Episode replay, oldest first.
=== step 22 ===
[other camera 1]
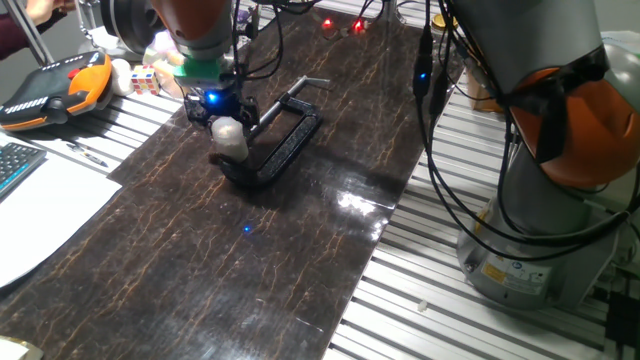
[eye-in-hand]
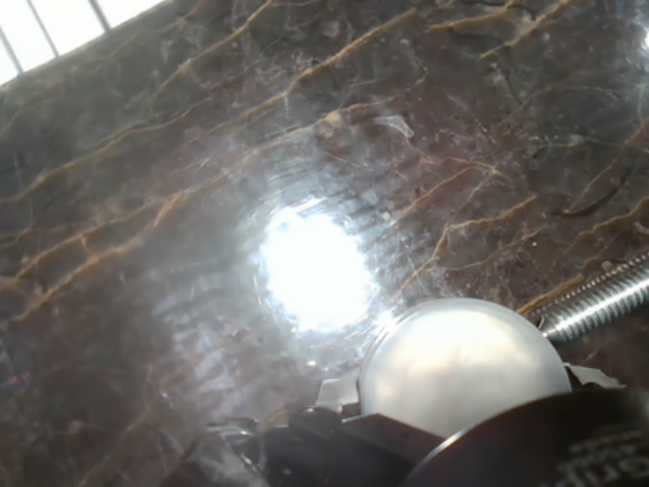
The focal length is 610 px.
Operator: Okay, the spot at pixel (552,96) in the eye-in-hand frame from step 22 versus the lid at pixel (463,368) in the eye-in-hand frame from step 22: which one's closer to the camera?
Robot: lid at pixel (463,368) in the eye-in-hand frame from step 22
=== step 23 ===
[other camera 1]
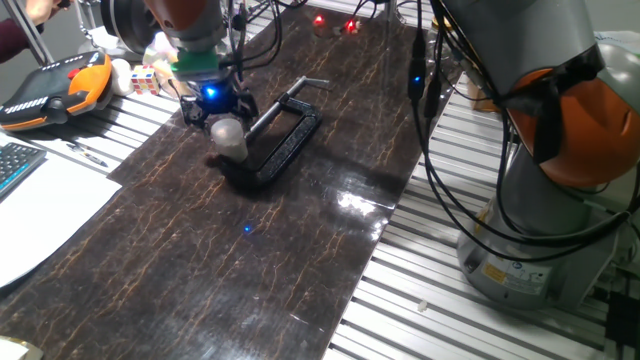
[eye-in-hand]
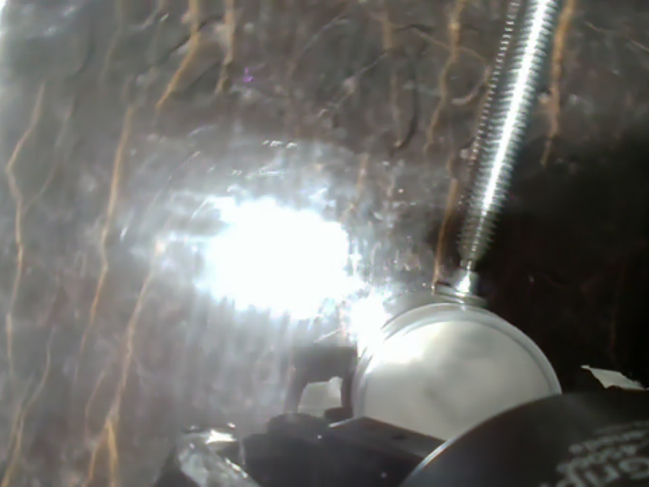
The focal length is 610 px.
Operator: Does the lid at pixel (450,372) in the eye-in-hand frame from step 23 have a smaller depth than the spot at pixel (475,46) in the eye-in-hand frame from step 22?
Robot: Yes.
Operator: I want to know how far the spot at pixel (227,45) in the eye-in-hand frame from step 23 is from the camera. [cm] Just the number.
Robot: 27.6
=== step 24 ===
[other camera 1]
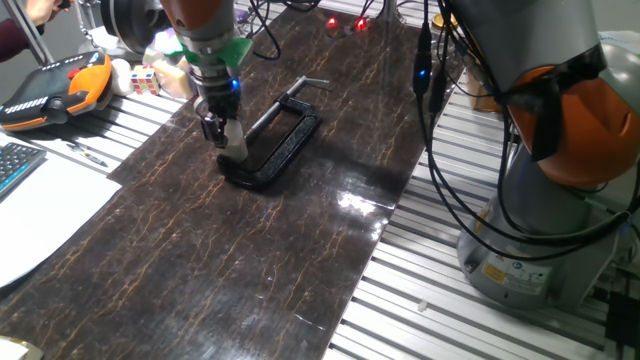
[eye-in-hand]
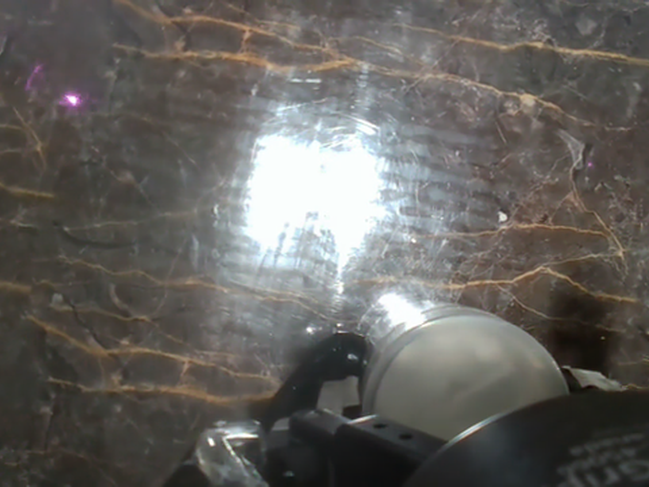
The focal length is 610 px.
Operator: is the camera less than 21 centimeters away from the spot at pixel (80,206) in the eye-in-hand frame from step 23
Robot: No.
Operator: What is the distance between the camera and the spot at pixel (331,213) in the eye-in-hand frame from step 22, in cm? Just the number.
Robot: 28.1
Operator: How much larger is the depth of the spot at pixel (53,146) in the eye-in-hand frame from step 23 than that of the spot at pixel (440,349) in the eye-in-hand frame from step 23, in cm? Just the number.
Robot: 8.1
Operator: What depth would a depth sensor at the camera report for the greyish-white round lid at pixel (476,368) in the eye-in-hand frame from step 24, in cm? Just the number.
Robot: 19.6
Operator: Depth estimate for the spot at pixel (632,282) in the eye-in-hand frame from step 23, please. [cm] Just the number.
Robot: 26.5
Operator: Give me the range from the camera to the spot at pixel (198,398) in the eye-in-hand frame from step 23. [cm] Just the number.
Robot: 27.4
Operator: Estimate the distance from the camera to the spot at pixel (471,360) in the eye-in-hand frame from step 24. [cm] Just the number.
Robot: 19.7
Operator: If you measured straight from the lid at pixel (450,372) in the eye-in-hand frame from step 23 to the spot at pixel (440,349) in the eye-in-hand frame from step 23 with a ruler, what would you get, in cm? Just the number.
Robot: 0.9
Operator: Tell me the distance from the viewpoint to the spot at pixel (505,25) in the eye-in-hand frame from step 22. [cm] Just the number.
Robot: 28.9
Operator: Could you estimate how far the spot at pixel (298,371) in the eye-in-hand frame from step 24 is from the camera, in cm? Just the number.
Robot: 26.2
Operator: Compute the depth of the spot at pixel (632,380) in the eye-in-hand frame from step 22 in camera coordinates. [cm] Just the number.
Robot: 26.3
